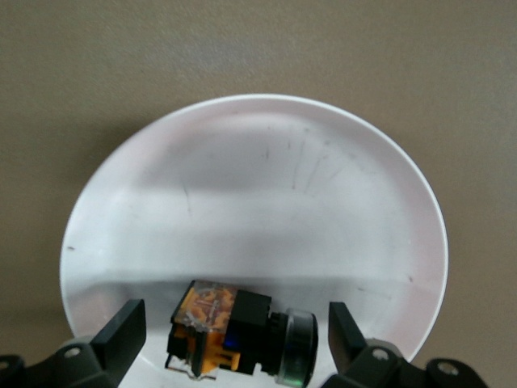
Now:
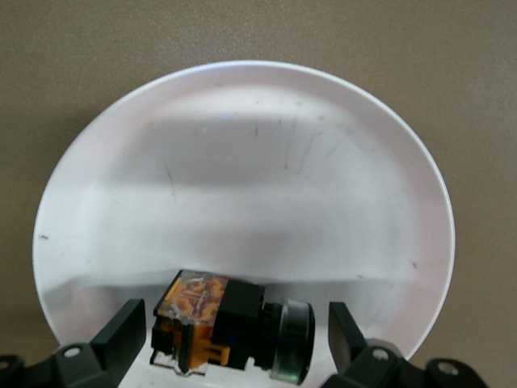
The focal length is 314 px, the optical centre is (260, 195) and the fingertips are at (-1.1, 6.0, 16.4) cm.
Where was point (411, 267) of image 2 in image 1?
[408, 276]
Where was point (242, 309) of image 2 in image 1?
[251, 318]
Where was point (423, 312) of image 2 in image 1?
[420, 317]
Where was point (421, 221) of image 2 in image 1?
[417, 236]
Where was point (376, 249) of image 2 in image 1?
[375, 260]
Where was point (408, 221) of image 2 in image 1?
[405, 236]
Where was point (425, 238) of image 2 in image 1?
[421, 251]
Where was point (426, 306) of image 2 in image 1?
[423, 311]
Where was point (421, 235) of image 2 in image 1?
[417, 248]
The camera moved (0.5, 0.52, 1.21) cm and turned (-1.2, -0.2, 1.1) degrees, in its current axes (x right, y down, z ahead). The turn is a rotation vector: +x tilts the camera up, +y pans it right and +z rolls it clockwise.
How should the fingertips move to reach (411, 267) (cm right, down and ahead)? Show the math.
Match in image 1: (408, 276)
Lens distortion: small
Without the rotation = (408, 276) rotated by (1.2, 0.2, -1.1) degrees = (410, 266)
Shift in x = 410 - 411 = -1 px, too small to triangulate
Estimated depth ≈ 15.6 cm
Right of the camera = (x - centre x) · depth / focal length = (411 - 260) · 15.6 / 314 = 7.5 cm
Down from the camera = (y - centre y) · depth / focal length = (267 - 195) · 15.6 / 314 = 3.6 cm
Offset = (right, down, depth) - fingertips = (7.5, 3.6, 15.6) - (-1.1, 6.0, 16.4) = (8.6, -2.4, -0.8) cm
Would the fingertips close on that exact spot? no
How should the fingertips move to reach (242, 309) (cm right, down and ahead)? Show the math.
Match in image 1: (251, 318)
Lens distortion: small
Without the rotation = (251, 318) rotated by (1.2, 0.2, -1.1) degrees = (254, 311)
Shift in x = 254 - 242 = 12 px
Pixels from centre = 254 - 260 = -6 px
Depth = (focal length · move right - pixels from centre · move ahead) / shift = (314 · 0.5 - (-6) · 1.21) / 12 = (157 - (-7.26)) / 12 = 164.26 / 12 = 13.7 cm
Right of the camera = (x - centre x) · depth / focal length = (242 - 260) · 13.7 / 314 = -0.8 cm
Down from the camera = (y - centre y) · depth / focal length = (309 - 195) · 13.7 / 314 = 5.0 cm
Offset = (right, down, depth) - fingertips = (-0.8, 5.0, 13.7) - (-1.1, 6.0, 16.4) = (0.3, -1.0, -2.7) cm
Would the fingertips close on that exact spot? maybe
